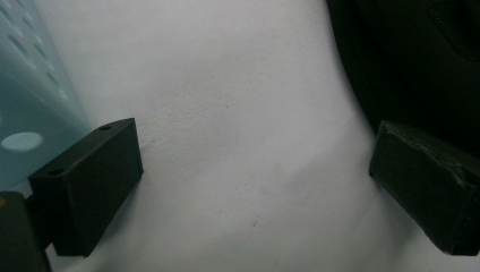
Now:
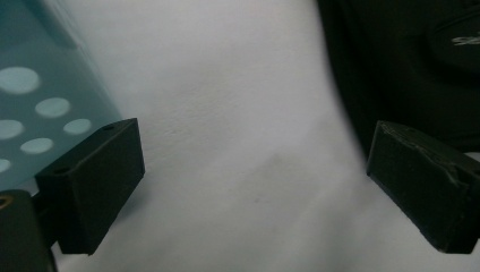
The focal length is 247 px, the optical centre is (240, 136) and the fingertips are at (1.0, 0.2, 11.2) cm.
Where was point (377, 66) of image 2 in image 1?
[401, 51]
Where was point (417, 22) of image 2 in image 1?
out of view
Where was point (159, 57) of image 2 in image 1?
[137, 52]
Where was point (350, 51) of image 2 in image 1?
[365, 36]
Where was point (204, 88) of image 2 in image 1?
[189, 87]
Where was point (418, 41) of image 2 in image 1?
[453, 7]
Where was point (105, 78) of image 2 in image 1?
[74, 80]
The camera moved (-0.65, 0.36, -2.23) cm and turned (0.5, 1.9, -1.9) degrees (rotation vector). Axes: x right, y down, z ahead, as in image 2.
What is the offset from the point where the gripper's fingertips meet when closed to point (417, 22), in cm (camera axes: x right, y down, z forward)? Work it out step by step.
Match in image 1: out of view, so can't triangulate
Depth ≈ 14.2 cm
Right of the camera = (x - centre x) · depth / focal length = (417 - 240) · 14.2 / 247 = 10.2 cm
Down from the camera = (y - centre y) · depth / focal length = (22 - 136) · 14.2 / 247 = -6.6 cm
Offset = (right, down, depth) - fingertips = (10.2, -6.6, 14.2) - (1.0, 0.2, 11.2) = (9.2, -6.8, 3.0) cm
Would closing now pinch that exact spot? no
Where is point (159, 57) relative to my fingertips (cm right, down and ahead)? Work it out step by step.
Match in image 1: (137, 52)
Lens distortion: small
With the camera's turn undone = (137, 52) rotated by (-0.5, -1.9, 1.9) degrees = (130, 50)
Shift in x = 130 - 159 = -29 px
Pixels from centre = 130 - 240 = -110 px
Depth = (focal length · move right - pixels from centre · move ahead) / shift = (247 · (-0.65) - (-110) · (-2.23)) / (-29) = (-160.55 - 245.3) / (-29) = -405.85 / (-29) = 14.0 cm
Right of the camera = (x - centre x) · depth / focal length = (159 - 240) · 14.0 / 247 = -4.6 cm
Down from the camera = (y - centre y) · depth / focal length = (57 - 136) · 14.0 / 247 = -4.5 cm
Offset = (right, down, depth) - fingertips = (-4.6, -4.5, 14.0) - (1.0, 0.2, 11.2) = (-5.6, -4.7, 2.8) cm
Would closing now pinch that exact spot? no
